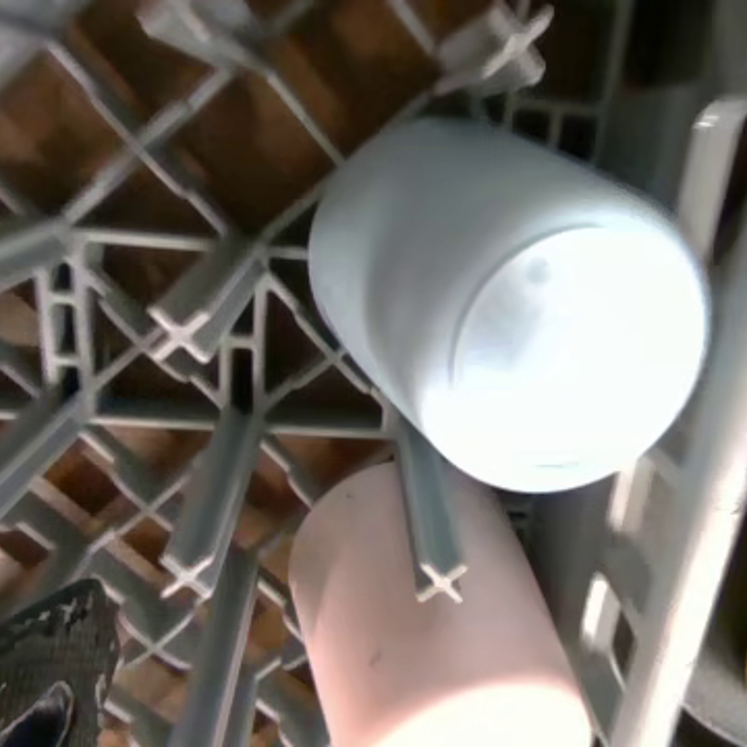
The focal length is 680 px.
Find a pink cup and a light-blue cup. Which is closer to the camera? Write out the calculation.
Pink cup: pixel (426, 623), depth ≈ 15.4 cm
Light-blue cup: pixel (509, 312), depth ≈ 11.0 cm
Compare the depths: 11.0 < 15.4
Closer to the camera: light-blue cup
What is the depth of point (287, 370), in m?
0.21
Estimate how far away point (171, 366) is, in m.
0.19
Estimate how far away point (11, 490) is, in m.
0.16
